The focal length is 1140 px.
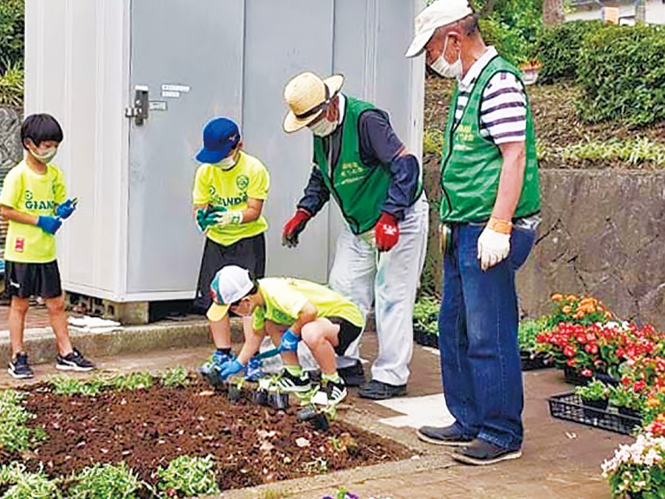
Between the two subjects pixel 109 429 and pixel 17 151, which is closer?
pixel 109 429

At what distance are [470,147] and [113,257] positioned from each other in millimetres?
3235

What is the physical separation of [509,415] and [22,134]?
11.0ft

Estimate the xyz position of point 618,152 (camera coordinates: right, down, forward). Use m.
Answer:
(2.25, -0.76, 9.02)

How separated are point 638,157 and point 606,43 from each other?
1.55 meters

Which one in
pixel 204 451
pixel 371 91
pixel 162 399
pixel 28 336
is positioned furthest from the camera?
pixel 371 91

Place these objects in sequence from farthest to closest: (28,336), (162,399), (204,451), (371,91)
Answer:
(371,91) → (28,336) → (162,399) → (204,451)

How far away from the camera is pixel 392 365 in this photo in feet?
21.7

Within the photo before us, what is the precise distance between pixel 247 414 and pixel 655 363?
2200 mm

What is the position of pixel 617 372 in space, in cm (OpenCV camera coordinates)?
(167, 72, 672)

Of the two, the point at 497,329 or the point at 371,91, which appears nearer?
the point at 497,329

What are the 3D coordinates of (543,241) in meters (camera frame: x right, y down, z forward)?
(1.63, -0.07, 8.83)

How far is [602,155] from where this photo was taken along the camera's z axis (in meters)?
9.12

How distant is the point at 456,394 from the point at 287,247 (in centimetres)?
295

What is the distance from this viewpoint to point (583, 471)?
5252 millimetres

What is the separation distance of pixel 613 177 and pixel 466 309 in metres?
3.40

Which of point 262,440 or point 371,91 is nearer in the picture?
point 262,440

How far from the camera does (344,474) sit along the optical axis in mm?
4982

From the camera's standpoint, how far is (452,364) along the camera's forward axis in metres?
5.64

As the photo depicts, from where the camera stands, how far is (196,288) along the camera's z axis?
7808 mm

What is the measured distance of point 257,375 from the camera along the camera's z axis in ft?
21.5

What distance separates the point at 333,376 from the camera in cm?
618

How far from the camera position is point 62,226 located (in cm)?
820
